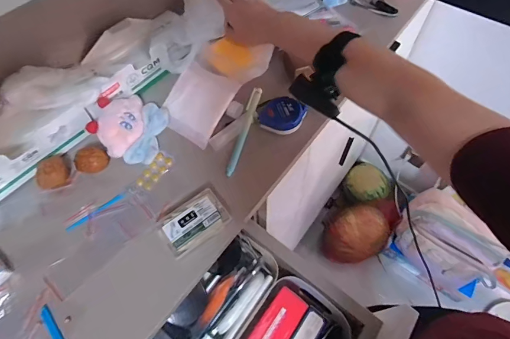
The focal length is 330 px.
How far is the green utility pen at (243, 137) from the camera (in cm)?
48.0
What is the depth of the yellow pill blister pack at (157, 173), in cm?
45.5
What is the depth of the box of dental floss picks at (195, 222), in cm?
41.2
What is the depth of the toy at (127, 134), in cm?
46.9
